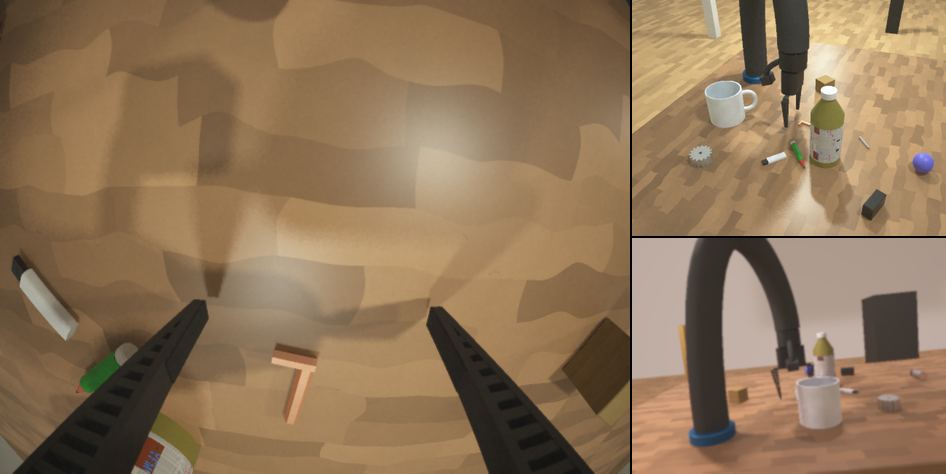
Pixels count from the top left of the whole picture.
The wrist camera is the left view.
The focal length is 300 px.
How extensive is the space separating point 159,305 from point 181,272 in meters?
0.021

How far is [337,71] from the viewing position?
82 mm

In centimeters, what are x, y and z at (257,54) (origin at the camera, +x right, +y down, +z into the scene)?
(-1.8, -5.7, 8.1)

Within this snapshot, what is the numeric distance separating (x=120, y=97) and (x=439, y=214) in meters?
0.121

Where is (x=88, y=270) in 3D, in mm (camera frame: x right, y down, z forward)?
(-104, 15, 110)

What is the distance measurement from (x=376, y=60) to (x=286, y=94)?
0.099ft

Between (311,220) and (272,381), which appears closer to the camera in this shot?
(311,220)

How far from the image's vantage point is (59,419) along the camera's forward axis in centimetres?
16.7

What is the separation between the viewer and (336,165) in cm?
9.2

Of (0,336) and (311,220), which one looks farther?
(0,336)

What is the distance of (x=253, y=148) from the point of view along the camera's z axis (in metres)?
0.091

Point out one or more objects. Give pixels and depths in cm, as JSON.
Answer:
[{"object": "plug", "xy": [43, 299], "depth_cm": 10.9}, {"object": "marker", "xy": [105, 369], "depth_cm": 11.5}, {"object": "hex key", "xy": [299, 380], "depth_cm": 11.3}, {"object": "block", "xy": [603, 371], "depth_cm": 9.1}]

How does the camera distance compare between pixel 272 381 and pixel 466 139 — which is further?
pixel 272 381

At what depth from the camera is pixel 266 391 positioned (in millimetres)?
124

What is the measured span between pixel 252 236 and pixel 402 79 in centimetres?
7.1

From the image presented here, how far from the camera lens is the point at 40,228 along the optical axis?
10.5cm

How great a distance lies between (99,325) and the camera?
120 millimetres

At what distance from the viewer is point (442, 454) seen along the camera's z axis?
14.1cm
